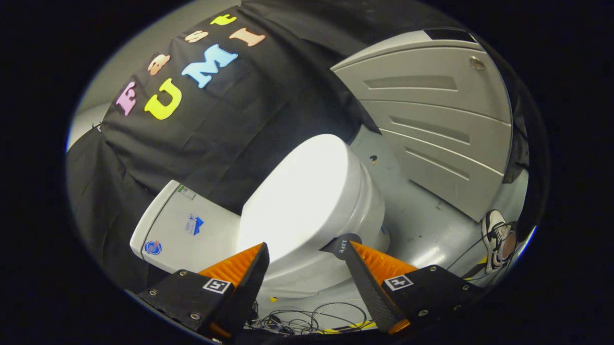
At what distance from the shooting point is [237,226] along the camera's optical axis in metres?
0.529

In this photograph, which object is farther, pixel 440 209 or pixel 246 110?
pixel 246 110

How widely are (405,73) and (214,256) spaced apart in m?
0.672

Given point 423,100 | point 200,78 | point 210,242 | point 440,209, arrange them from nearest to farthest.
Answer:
point 423,100, point 210,242, point 440,209, point 200,78

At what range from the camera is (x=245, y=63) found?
868mm

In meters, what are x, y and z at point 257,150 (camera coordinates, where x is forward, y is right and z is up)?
(1.152, -0.368, 0.185)

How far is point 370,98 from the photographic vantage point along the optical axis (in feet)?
1.247

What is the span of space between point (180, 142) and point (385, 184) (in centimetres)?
142.2

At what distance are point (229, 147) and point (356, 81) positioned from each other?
100.2 cm

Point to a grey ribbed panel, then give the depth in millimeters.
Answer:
(425, 124), 273 millimeters

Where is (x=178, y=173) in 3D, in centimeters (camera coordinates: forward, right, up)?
(95.4, -98.7, -1.2)

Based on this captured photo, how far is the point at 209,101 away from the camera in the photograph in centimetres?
89.9

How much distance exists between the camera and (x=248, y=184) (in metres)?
1.212

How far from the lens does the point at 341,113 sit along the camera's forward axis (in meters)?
1.302

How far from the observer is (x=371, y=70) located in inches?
9.97

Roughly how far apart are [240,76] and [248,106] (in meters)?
0.296

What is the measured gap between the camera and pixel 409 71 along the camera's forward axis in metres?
0.176

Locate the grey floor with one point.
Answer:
(415, 210)

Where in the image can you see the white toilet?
(329, 225)

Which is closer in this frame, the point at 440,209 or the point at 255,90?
the point at 440,209
